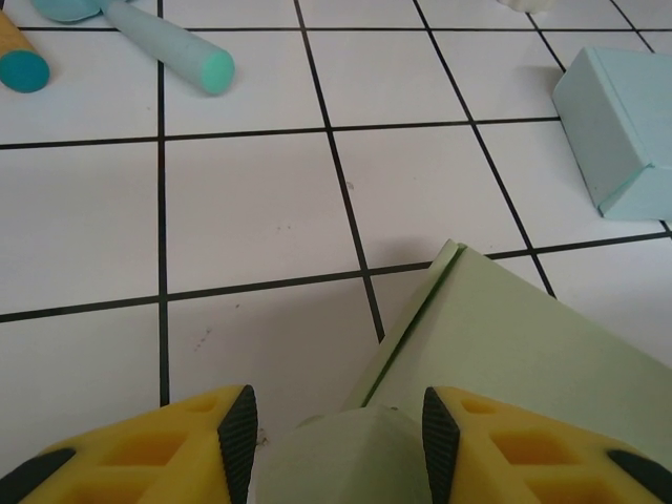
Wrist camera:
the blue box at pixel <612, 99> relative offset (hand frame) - Right: 6.5 in; up: 1.8 in; forward: 7.7 in
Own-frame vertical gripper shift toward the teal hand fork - Up
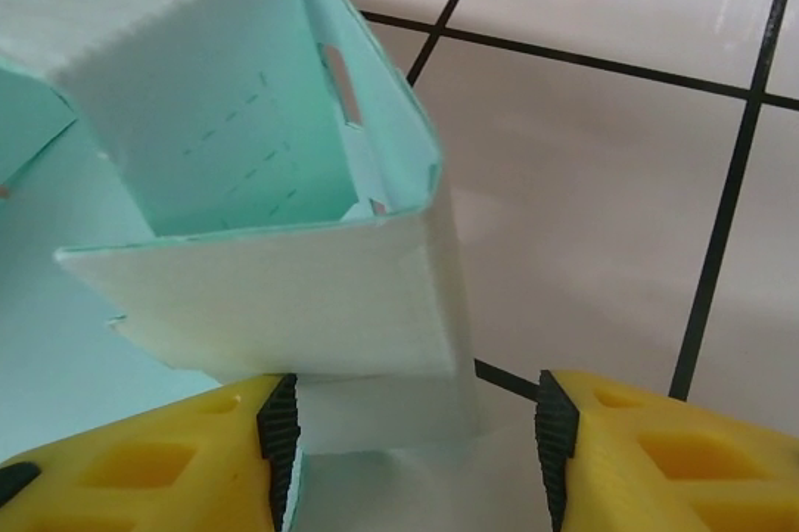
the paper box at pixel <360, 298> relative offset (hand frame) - Left: 0.3 in; up: 1.1 in; back: 0.4 in
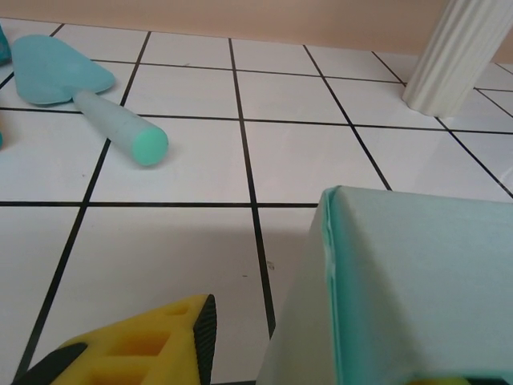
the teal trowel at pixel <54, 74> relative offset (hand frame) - Left: 6.7 in; up: 1.8 in; forward: 8.2 in
